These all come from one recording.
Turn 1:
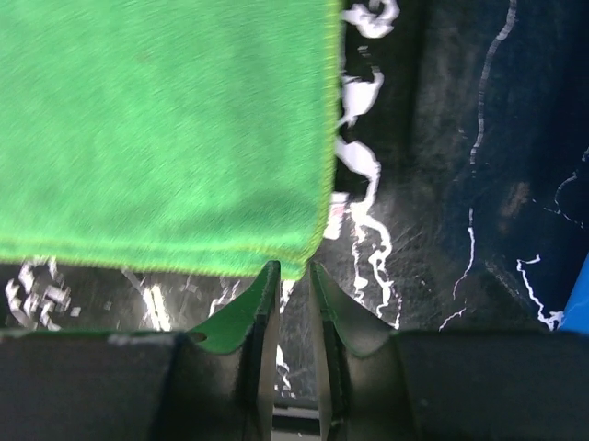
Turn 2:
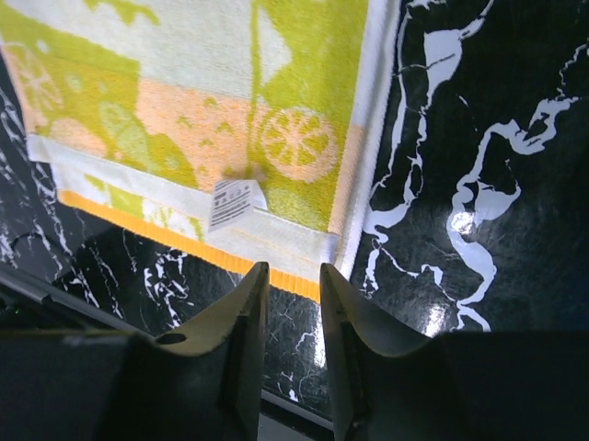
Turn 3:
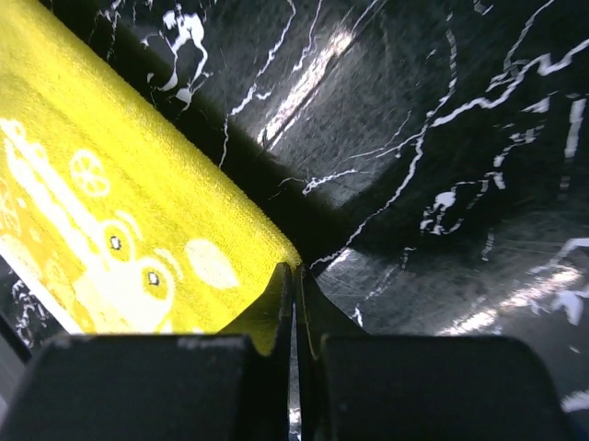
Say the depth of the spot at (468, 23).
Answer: 4.6 inches
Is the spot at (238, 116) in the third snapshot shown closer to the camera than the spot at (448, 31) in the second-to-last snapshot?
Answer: no
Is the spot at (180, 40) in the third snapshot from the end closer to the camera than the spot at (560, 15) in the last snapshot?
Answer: no
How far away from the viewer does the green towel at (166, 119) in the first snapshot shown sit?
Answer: 6.5 inches
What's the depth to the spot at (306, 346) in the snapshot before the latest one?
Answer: 9.7 inches
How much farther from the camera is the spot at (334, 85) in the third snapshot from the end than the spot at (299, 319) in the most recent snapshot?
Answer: 2.3 inches
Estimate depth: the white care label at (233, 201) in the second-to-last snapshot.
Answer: 7.4 inches
